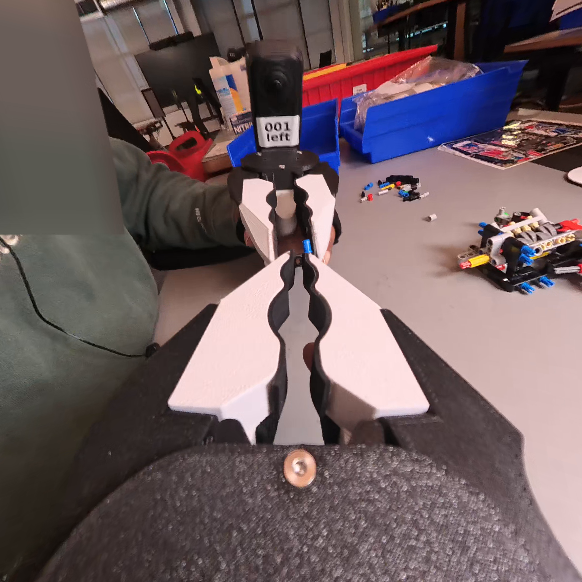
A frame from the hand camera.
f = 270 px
Prompt: At what distance from the camera does the point at 427,19 appear?
Response: 2.508 m

Prompt: What is the distance between the point at 335,302 and the point at 427,19, measured point to point?
Response: 3.868 m

Prompt: I'd like the distance from the camera to the point at 440,249.
Response: 0.284 m

Prompt: Is the point at 406,103 further away from the camera than the point at 335,302?
Response: Yes

Prompt: Say how far the point at 75,404 is from the point at 528,300.
Response: 0.353 m

